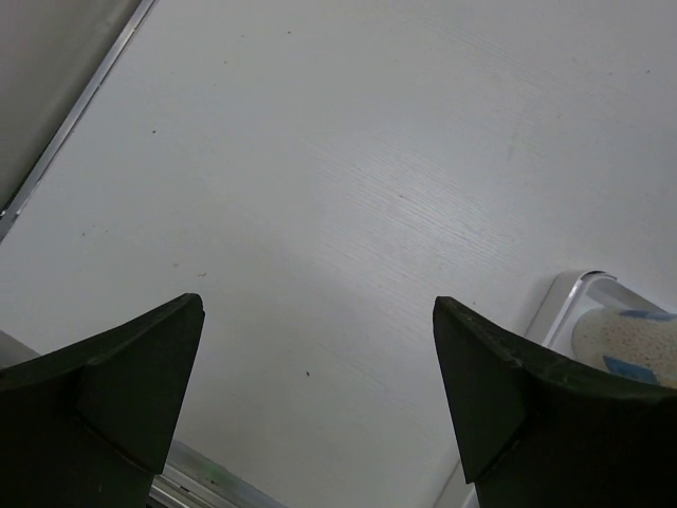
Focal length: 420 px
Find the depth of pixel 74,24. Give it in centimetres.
39.4 cm
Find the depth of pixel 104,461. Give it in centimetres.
8.8 cm
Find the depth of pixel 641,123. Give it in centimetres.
38.9 cm
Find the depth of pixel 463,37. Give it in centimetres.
39.9 cm
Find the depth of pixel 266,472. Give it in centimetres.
36.6 cm
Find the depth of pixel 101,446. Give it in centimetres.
8.7 cm
